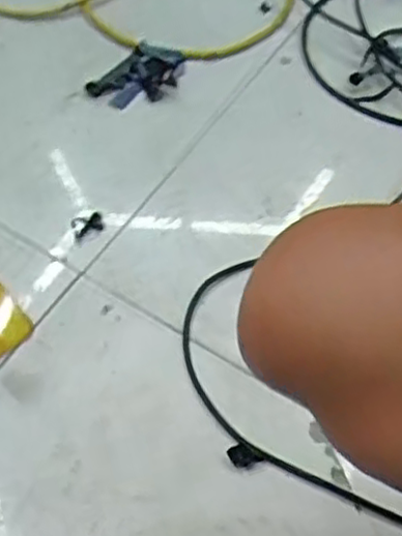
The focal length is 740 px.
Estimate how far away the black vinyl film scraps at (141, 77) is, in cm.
93.9
